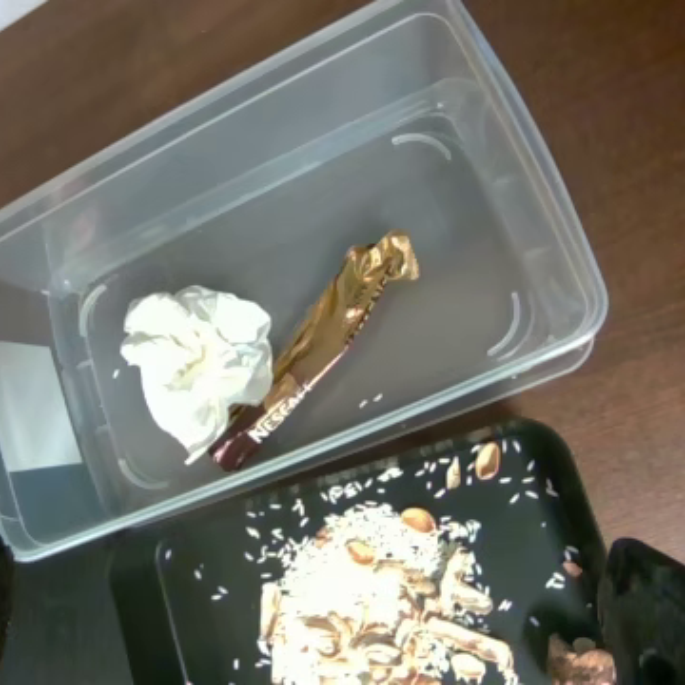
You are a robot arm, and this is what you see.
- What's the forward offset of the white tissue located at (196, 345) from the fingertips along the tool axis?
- Along the tool axis, the white tissue located at (196, 345) sits beyond the tool tip by 9.8 in.
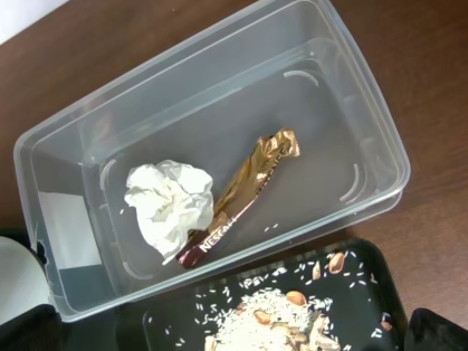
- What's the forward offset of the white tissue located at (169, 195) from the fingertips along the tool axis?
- Along the tool axis, the white tissue located at (169, 195) sits beyond the tool tip by 9.8 in.
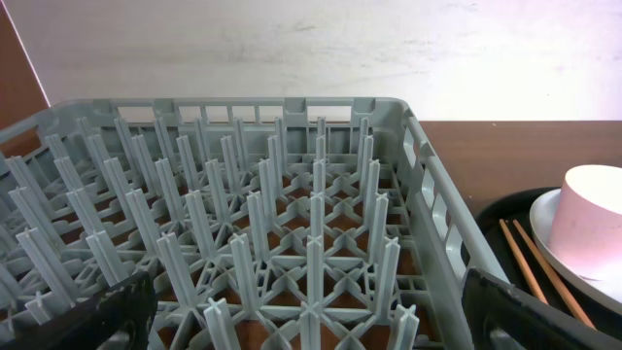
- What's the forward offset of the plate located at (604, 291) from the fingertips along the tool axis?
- Along the tool axis, the plate located at (604, 291) sits beyond the tool tip by 5.3 in.
